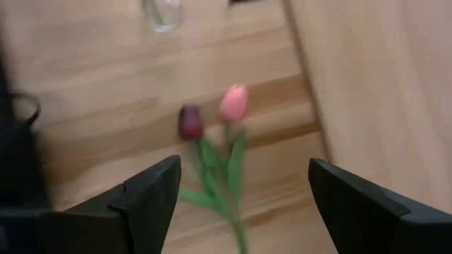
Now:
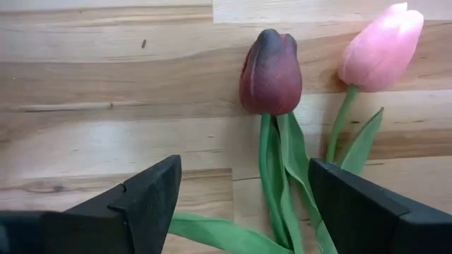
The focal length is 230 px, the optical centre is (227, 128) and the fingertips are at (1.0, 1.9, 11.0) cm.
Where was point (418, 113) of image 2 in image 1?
[259, 126]
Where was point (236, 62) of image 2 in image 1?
[174, 120]
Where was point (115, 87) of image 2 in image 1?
[122, 142]
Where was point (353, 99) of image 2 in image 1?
[230, 125]
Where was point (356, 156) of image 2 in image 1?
[237, 150]
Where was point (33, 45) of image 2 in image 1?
[83, 130]
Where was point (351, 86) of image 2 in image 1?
[226, 120]
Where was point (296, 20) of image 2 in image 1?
[197, 96]
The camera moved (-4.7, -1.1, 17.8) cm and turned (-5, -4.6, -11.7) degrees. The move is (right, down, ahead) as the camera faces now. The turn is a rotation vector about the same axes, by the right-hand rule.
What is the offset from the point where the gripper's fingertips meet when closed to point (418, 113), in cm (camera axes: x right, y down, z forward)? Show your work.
In image 1: (259, 126)
Lens distortion: small
Corrected for the turn = (259, 126) rotated by (5, 4.6, 11.7) degrees = (280, 114)
Disparity in x = 280 - 418 = -138 px
Pixels from centre = 280 - 227 = 53 px
Depth = (focal length * move right - pixels from centre * move ahead) / disparity = (230 * (-4.7) - 53 * 17.8) / (-138) = (-1081 - 943.4) / (-138) = -2024.4 / (-138) = 14.7 cm
Right of the camera ~ 12.4 cm
Down from the camera ~ -1.0 cm
From the fingertips = (right, down, depth) - fingertips = (12.4, -1.0, 14.7) - (1.0, 1.9, 11.0) = (11.4, -2.9, 3.7) cm
If I closed now, would that point be between the fingertips? no
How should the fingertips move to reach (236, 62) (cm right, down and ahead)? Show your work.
In image 1: (174, 120)
Lens distortion: small
Corrected for the turn = (174, 120) rotated by (5, 4.6, 11.7) degrees = (197, 91)
Disparity in x = 197 - 236 = -39 px
Pixels from centre = 197 - 227 = -30 px
Depth = (focal length * move right - pixels from centre * move ahead) / disparity = (230 * (-4.7) - (-30) * 17.8) / (-39) = (-1081 - (-534)) / (-39) = -547 / (-39) = 14.0 cm
Right of the camera = (x - centre x) * depth / focal length = (236 - 227) * 14.0 / 230 = 0.5 cm
Down from the camera = (y - centre y) * depth / focal length = (62 - 128) * 14.0 / 230 = -4.0 cm
From the fingertips = (right, down, depth) - fingertips = (0.5, -4.0, 14.0) - (1.0, 1.9, 11.0) = (-0.5, -5.9, 3.0) cm
If I closed now, would that point be between the fingertips? no
